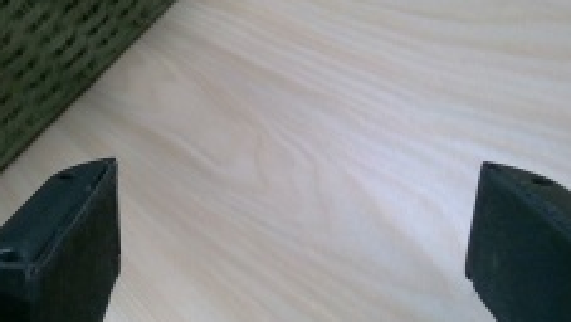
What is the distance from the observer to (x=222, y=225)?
25.9cm

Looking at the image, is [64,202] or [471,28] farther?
[471,28]

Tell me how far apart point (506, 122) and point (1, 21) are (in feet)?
0.93

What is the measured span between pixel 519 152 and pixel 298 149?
0.10 meters

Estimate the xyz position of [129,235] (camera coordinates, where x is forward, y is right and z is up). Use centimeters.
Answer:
(27.9, -8.1, -3.8)

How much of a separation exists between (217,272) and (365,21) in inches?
6.12

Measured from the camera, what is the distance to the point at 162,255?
26.2 centimetres

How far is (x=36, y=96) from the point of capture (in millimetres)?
346

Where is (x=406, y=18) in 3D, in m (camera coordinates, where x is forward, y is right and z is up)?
(0.288, 0.062, 0.074)

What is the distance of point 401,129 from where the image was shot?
0.25m

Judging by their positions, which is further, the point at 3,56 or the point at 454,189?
the point at 3,56

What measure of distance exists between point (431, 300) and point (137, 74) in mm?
242

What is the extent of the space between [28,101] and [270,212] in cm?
19.6

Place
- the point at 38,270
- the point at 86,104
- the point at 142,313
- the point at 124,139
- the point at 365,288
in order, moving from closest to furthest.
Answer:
the point at 38,270 < the point at 365,288 < the point at 142,313 < the point at 124,139 < the point at 86,104

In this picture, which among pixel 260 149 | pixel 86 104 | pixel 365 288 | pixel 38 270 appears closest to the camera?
pixel 38 270

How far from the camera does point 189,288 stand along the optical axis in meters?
0.25

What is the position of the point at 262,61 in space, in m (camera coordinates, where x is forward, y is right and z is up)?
(0.314, -0.013, 0.057)

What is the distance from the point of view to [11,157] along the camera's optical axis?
0.35m

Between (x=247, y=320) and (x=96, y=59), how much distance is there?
0.730 feet

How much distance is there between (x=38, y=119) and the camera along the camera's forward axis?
35.3 centimetres

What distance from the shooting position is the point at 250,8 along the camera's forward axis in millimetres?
348

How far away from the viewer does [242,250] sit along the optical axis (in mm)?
246

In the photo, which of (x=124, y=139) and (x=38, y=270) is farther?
(x=124, y=139)
